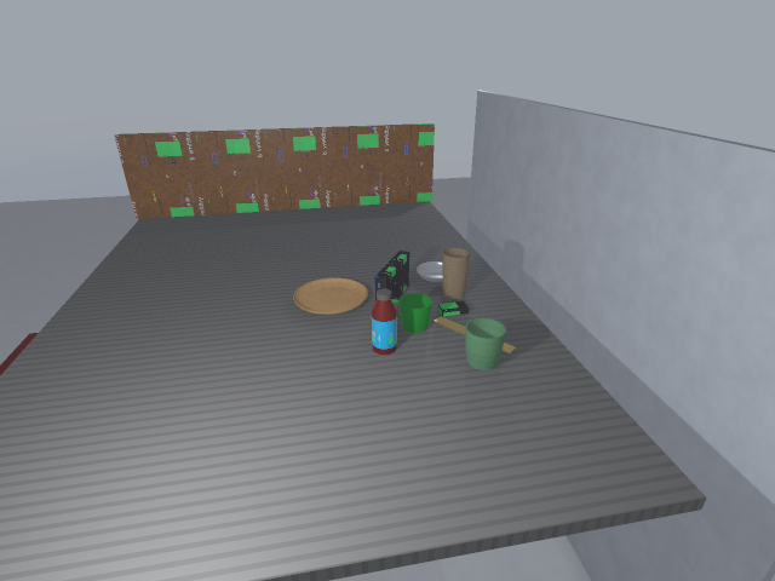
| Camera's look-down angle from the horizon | 27° |
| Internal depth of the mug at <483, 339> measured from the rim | 3 in |
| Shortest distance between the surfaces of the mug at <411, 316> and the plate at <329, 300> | 3 in |
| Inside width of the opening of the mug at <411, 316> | 3 in |
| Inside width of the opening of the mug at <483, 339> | 3 in |
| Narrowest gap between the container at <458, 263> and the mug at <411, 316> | 5 in |
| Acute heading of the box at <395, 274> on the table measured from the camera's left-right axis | 69° |
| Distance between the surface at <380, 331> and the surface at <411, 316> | 4 in |
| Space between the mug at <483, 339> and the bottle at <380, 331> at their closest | 6 in |
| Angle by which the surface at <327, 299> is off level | 0° |
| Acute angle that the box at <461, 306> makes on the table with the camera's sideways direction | 13° |
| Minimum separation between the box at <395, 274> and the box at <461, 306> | 4 in |
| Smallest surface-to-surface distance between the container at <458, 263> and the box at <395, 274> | 4 in |
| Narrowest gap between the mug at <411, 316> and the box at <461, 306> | 2 in |
